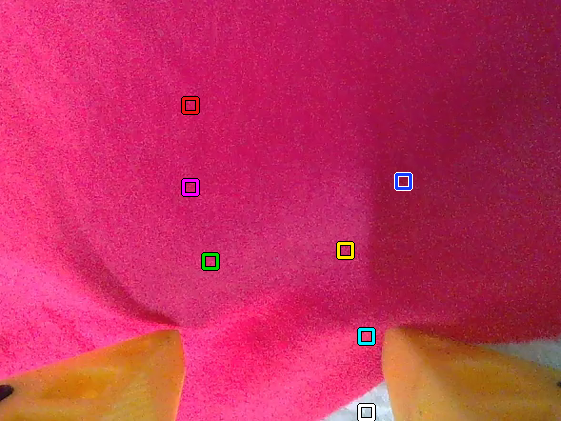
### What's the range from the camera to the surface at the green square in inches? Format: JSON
{"estimate_in": 3.8}

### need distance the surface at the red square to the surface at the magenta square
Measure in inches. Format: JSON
{"estimate_in": 0.8}

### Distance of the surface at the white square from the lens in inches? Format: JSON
{"estimate_in": 4.4}

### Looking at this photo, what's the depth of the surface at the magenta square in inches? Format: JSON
{"estimate_in": 3.6}

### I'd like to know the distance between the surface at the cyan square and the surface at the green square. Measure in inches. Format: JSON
{"estimate_in": 1.7}

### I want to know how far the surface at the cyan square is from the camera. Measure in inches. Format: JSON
{"estimate_in": 3.6}

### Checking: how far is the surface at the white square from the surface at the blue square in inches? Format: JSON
{"estimate_in": 3.0}

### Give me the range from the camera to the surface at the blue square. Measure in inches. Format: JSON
{"estimate_in": 2.9}

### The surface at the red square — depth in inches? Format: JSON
{"estimate_in": 3.3}

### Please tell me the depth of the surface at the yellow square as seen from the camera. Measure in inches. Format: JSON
{"estimate_in": 3.3}

